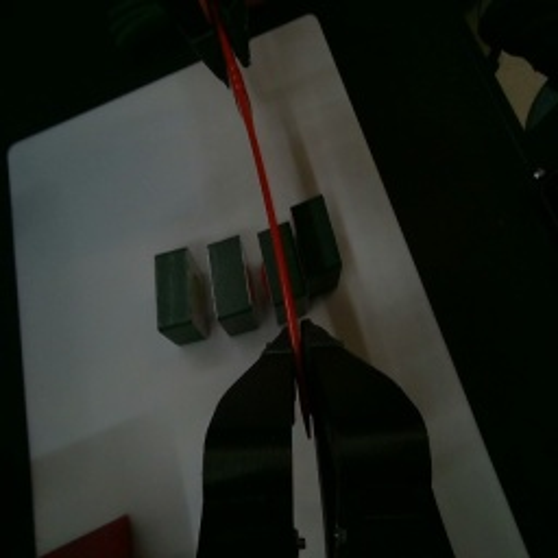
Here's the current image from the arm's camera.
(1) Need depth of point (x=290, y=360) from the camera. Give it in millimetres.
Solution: About 104 millimetres.
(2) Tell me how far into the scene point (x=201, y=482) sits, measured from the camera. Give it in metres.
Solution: It's roughly 0.195 metres from the lens.
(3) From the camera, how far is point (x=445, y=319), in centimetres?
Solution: 20.6 centimetres.
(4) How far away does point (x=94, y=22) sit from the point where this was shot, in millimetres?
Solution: 284 millimetres.
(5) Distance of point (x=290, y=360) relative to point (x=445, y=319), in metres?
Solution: Straight line: 0.142 metres.
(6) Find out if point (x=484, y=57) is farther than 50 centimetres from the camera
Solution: no
